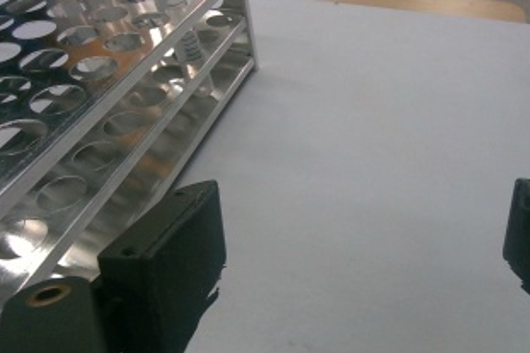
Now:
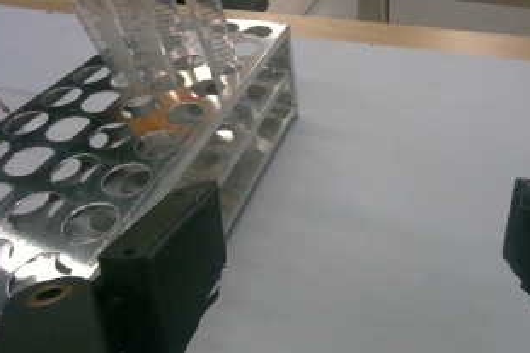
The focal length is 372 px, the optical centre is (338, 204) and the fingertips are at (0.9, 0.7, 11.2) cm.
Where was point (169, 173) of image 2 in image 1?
[104, 94]
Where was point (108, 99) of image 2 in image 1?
[42, 28]
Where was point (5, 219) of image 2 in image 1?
out of view
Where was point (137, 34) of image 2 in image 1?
out of view
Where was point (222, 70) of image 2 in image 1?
[168, 5]
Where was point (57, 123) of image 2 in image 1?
out of view
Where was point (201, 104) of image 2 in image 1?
[144, 35]
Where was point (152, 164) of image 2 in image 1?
[86, 86]
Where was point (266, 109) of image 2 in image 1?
[219, 53]
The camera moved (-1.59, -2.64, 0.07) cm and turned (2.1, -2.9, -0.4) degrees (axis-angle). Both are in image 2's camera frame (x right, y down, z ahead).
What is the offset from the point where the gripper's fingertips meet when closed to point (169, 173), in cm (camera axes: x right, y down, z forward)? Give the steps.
Match in image 1: (104, 94)
Lens distortion: small
Without the rotation = (104, 94) rotated by (-2.1, 2.9, 0.4) degrees = (132, 110)
Parallax in y = 110 - 173 = -63 px
Pixels from centre = 110 - 204 = -94 px
Depth = (focal length * move down - pixels from centre * move ahead) / parallax = (372 * (-2.64) - (-94) * 0.07) / (-63) = (-982.08 - (-6.58)) / (-63) = -975.5 / (-63) = 15.5 cm
Right of the camera = (x - centre x) * depth / focal length = (169 - 338) * 15.5 / 372 = -7.0 cm
Down from the camera = (y - centre y) * depth / focal length = (173 - 204) * 15.5 / 372 = -1.3 cm
From the fingertips = (right, down, depth) - fingertips = (-7.0, -1.3, 15.5) - (0.9, 0.7, 11.2) = (-7.9, -2.0, 4.3) cm
If I closed now, would that point be between the fingertips? no
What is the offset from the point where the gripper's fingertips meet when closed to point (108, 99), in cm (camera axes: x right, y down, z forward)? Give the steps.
Match in image 1: (42, 28)
Lens distortion: small
Without the rotation = (42, 28) rotated by (-2.1, 2.9, 0.4) degrees = (77, 49)
Parallax in y = 49 - 99 = -50 px
Pixels from centre = 49 - 204 = -155 px
Depth = (focal length * move down - pixels from centre * move ahead) / parallax = (372 * (-2.64) - (-155) * 0.07) / (-50) = (-982.08 - (-10.85)) / (-50) = -971.23 / (-50) = 19.4 cm
Right of the camera ~ -12.2 cm
Down from the camera ~ -5.5 cm
From the fingertips = (right, down, depth) - fingertips = (-12.2, -5.5, 19.4) - (0.9, 0.7, 11.2) = (-13.1, -6.2, 8.2) cm
If I closed now, would that point be between the fingertips? no
